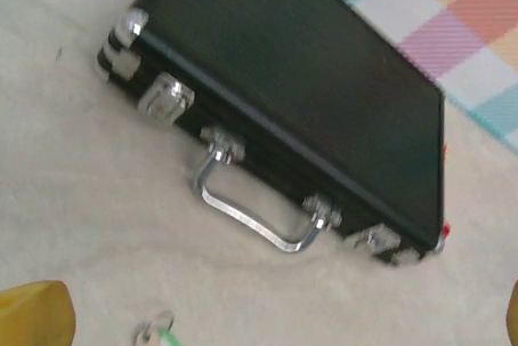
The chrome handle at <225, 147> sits 311 millimeters from the camera.
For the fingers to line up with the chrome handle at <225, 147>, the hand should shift 42 millimeters left.
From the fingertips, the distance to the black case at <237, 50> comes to 241 millimeters.
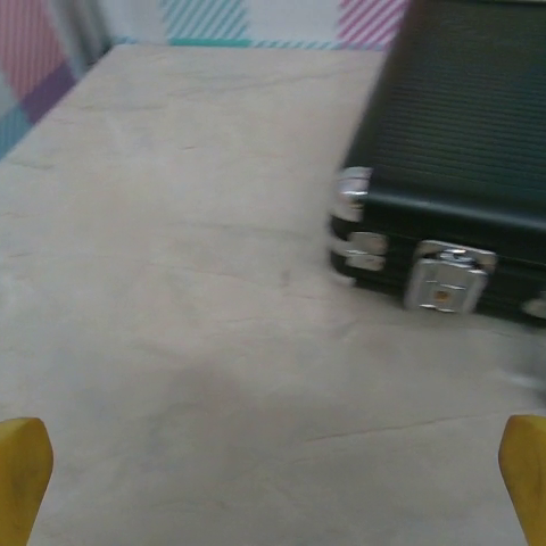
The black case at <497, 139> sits 184 millimeters from the camera.
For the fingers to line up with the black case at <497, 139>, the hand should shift 94 millimeters right.
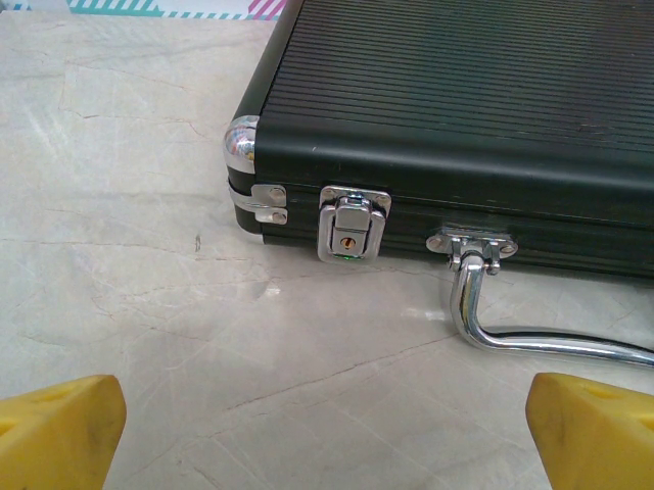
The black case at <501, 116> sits 158 millimeters from the camera.
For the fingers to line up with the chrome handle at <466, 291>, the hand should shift 56 millimeters right.
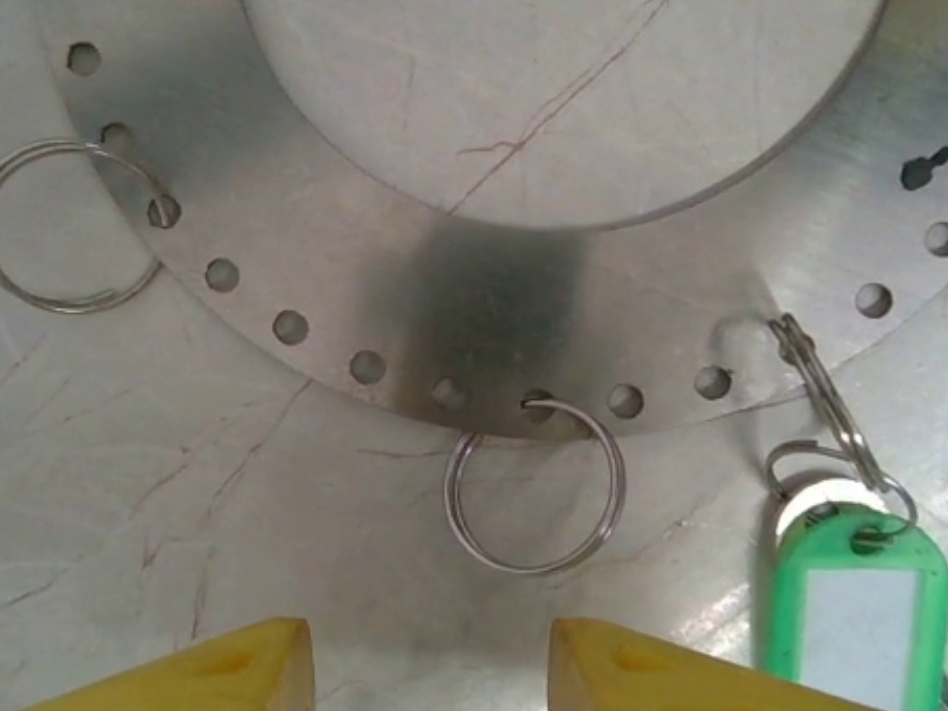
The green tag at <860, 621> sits 106 millimeters from the camera.
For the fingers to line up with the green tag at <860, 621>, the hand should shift 56 millimeters right.
